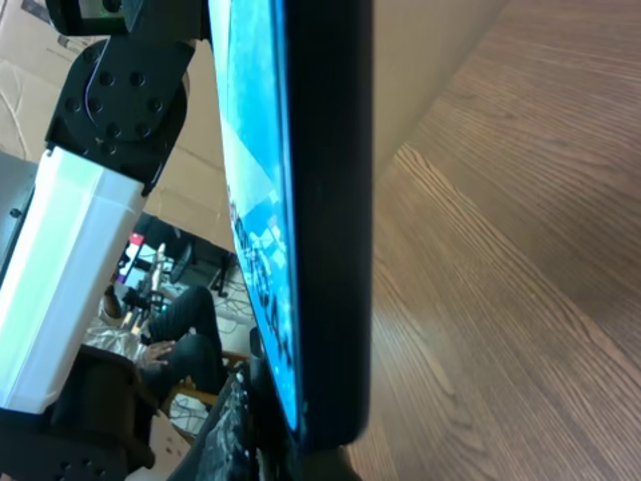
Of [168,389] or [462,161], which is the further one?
[168,389]

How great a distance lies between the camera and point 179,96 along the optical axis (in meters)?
0.22

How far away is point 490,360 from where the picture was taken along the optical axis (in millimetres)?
493

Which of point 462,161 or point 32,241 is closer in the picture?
point 32,241

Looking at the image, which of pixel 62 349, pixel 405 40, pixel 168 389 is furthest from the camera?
pixel 168 389

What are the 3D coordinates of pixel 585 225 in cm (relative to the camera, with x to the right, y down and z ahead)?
(26.8, -1.6, 46.7)

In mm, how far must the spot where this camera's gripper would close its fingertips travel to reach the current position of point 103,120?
177

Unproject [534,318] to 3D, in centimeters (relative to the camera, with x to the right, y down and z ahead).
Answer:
(22.0, 8.1, 47.0)

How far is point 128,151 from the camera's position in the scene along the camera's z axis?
219 mm

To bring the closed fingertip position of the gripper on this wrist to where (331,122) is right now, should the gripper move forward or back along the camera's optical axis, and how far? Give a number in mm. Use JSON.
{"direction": "back", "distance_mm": 51}

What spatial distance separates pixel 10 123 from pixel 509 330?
2.621ft

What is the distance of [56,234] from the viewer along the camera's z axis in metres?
0.23

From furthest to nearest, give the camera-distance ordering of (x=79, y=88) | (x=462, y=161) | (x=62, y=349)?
(x=462, y=161) > (x=62, y=349) > (x=79, y=88)

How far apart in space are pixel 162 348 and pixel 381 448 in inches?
70.71

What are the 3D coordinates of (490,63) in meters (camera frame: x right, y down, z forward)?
(0.268, -0.281, 0.712)

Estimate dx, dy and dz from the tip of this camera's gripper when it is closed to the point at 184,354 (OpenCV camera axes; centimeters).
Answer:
(-65.7, 52.6, 198.0)

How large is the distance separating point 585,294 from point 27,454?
0.48 metres

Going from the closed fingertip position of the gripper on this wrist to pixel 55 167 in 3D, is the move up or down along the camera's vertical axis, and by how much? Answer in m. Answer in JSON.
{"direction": "up", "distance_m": 0.073}

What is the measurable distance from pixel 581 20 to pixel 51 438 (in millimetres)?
731

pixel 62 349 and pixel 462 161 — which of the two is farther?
pixel 462 161

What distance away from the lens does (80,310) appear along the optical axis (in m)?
0.25

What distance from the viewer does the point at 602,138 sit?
0.49 m

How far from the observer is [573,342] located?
42.7 centimetres

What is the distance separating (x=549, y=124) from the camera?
559 millimetres

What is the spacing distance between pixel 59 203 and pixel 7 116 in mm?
608

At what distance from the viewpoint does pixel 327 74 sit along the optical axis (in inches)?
1.65

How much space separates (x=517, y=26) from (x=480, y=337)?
1.611ft
